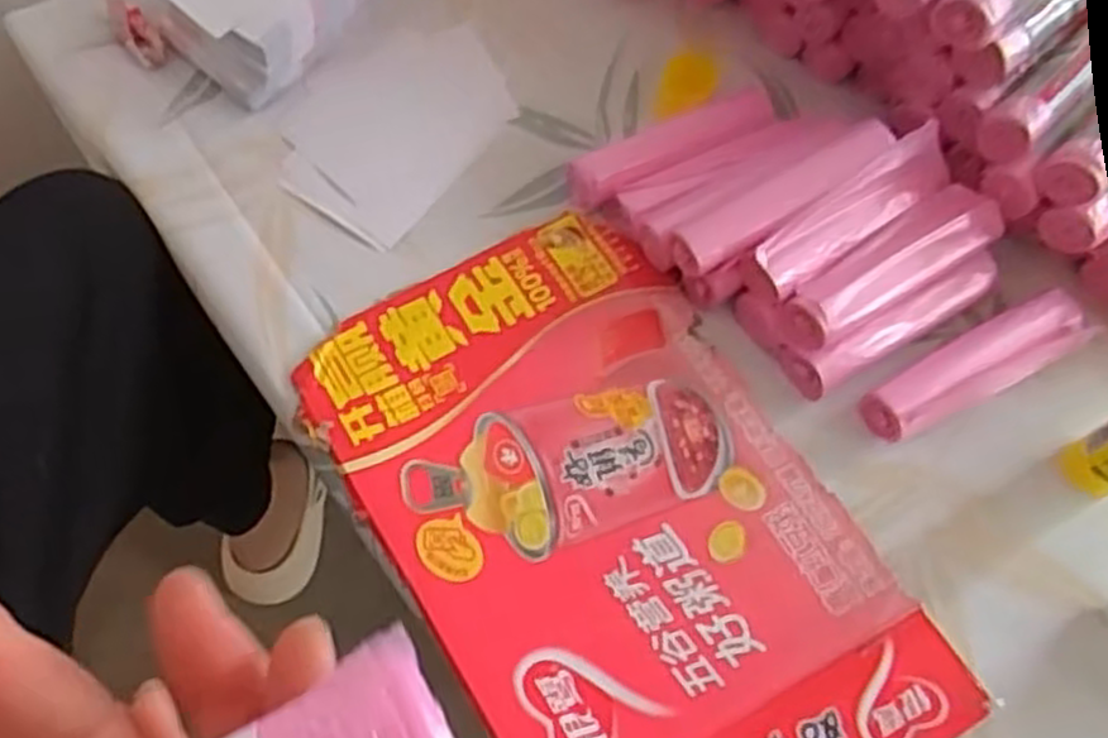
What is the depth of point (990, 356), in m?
0.478
